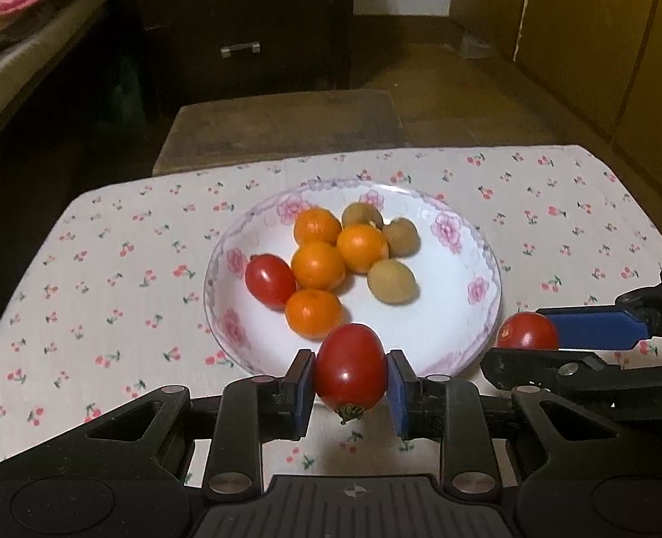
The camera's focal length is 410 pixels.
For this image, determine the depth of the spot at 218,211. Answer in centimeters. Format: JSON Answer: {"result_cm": 35.3}
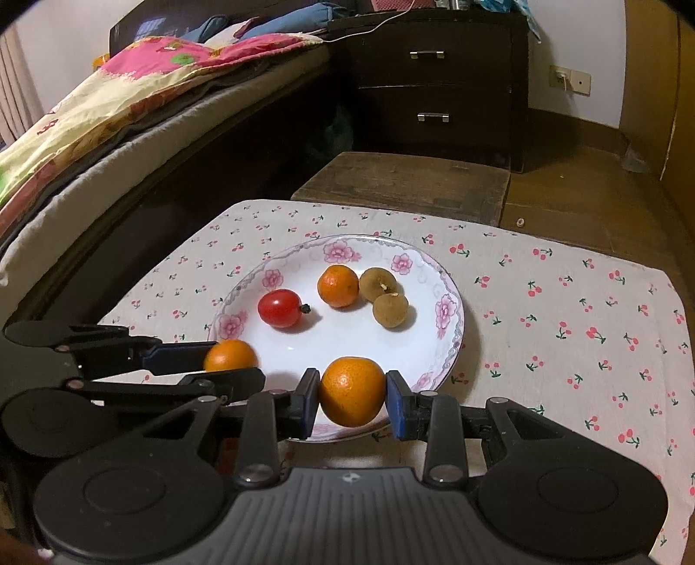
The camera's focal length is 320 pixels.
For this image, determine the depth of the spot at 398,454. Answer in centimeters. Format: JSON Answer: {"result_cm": 18.2}
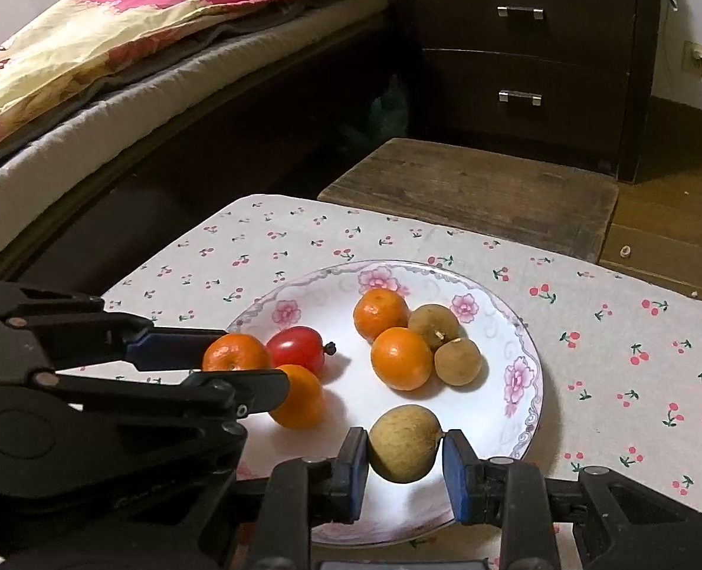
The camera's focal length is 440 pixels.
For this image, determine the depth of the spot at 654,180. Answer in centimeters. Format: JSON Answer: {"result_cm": 83.4}
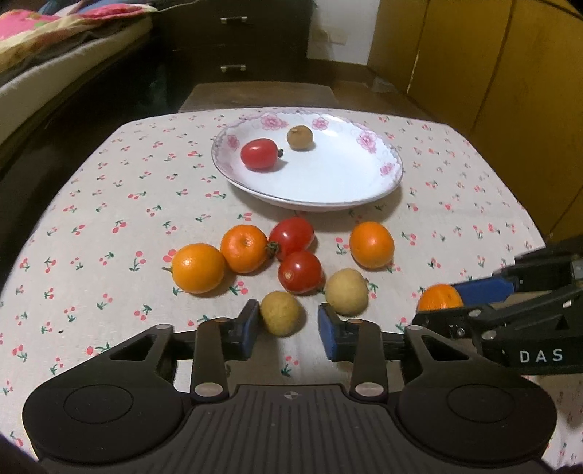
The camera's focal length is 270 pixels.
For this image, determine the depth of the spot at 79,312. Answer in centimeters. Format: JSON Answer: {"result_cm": 15.0}
